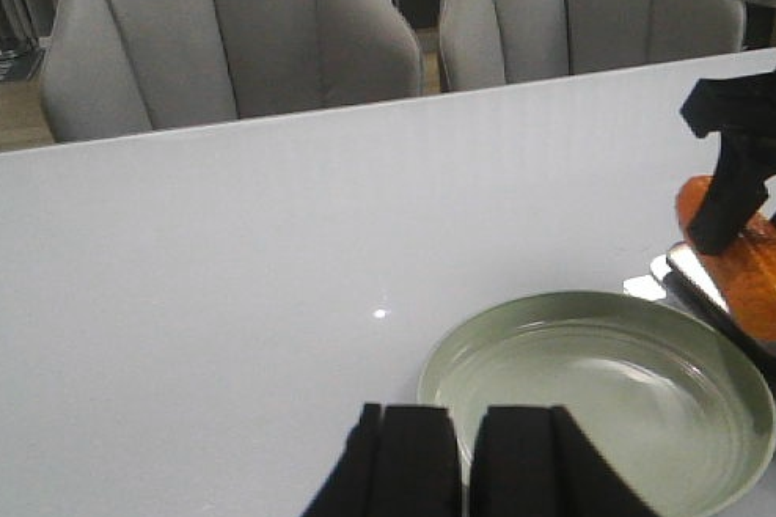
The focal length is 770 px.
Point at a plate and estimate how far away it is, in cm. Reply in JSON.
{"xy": [671, 403], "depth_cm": 45.6}
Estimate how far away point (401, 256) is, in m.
0.62
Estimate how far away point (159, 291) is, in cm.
58.9
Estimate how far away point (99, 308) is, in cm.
57.1
